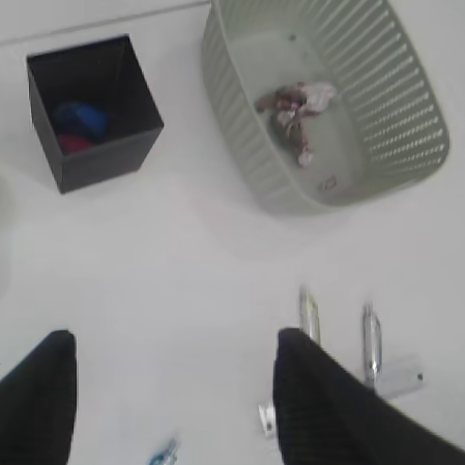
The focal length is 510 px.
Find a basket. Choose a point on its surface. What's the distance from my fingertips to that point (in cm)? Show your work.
Where the fingertips would meet: at (177, 366), depth ≈ 12.0 cm
Basket: at (379, 140), depth ≈ 46.5 cm
Forward = object depth − fingertip depth = 46.5 − 12.0 = 34.5 cm
Right of the fingertips ≈ 19.0 cm
Down from the fingertips ≈ -11.5 cm
Total distance = √(forward² + right² + down²) = √(34.5² + 19.0² + (-11.5)²) = 41.0 cm
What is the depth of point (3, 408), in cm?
8.3
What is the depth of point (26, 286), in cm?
40.4
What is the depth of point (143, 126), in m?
0.37
